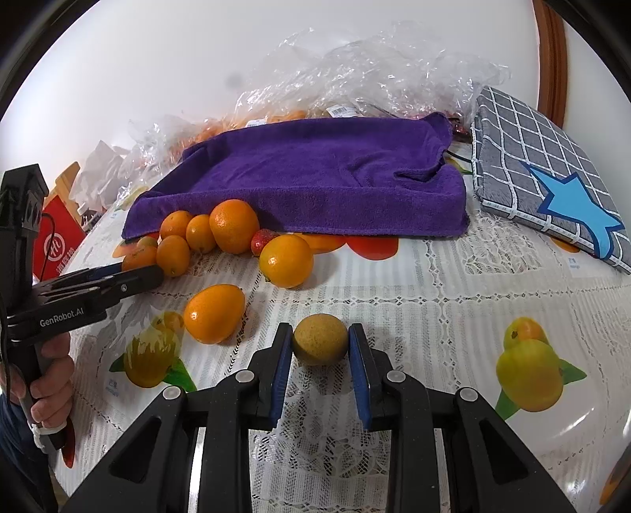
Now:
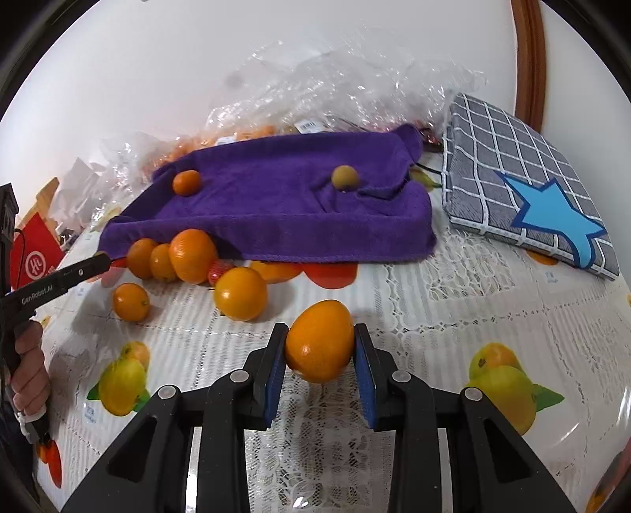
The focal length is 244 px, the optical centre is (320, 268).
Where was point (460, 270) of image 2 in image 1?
[493, 249]
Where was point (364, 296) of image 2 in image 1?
[405, 268]
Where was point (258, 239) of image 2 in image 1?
[302, 211]
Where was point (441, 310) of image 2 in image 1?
[477, 283]
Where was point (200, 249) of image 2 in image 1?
[242, 218]
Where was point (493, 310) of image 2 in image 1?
[524, 287]
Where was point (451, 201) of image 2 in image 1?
[482, 185]
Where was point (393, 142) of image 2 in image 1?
[424, 129]
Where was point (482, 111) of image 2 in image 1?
[508, 104]
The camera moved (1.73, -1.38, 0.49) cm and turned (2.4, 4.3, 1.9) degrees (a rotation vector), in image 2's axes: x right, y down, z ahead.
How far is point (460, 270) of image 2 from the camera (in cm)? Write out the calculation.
In image 1: (493, 249)
Lens distortion: too large to triangulate
Estimated depth ≈ 15.9 cm
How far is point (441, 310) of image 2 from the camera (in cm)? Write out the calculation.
In image 1: (477, 283)
Lens distortion: too large to triangulate
Estimated depth ≈ 14.0 cm
